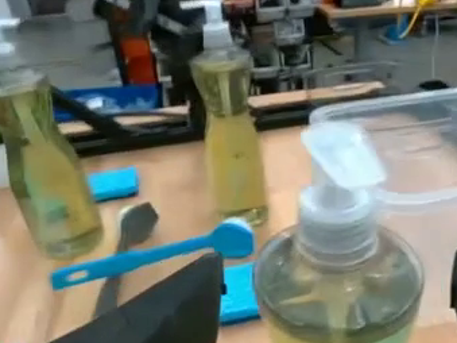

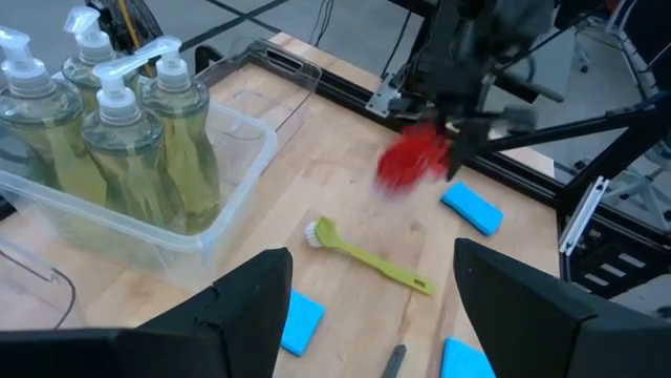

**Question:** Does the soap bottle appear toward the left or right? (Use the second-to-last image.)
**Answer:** right

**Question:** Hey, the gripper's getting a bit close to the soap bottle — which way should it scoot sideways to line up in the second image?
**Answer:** left

